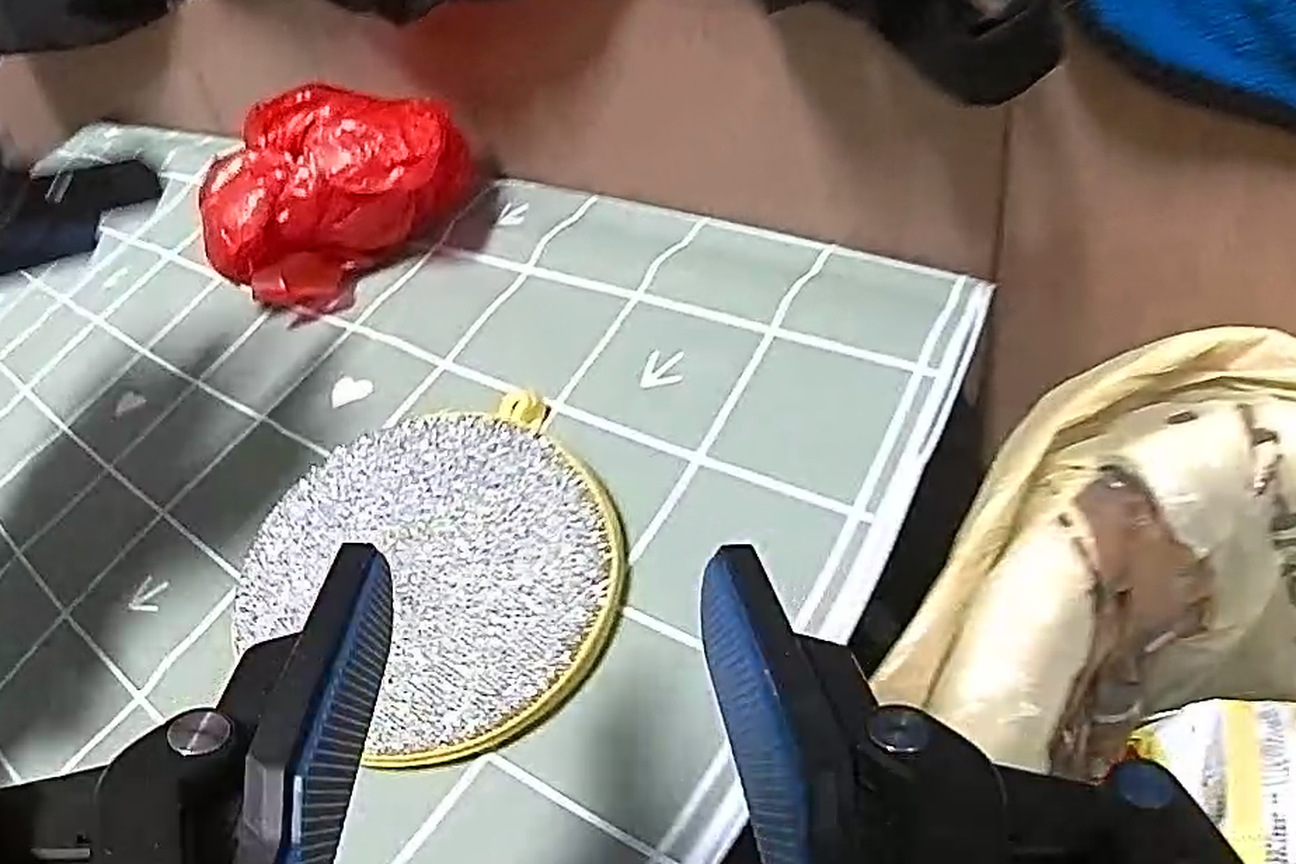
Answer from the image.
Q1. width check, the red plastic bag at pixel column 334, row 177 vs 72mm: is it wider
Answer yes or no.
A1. yes

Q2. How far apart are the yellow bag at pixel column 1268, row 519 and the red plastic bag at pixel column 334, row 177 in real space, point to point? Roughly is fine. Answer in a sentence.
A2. The segment joining the yellow bag at pixel column 1268, row 519 and the red plastic bag at pixel column 334, row 177 has a length of 331mm.

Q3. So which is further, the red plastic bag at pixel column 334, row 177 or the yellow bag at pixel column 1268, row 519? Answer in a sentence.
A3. Of the red plastic bag at pixel column 334, row 177 and the yellow bag at pixel column 1268, row 519, the one farther from the camera is the red plastic bag.

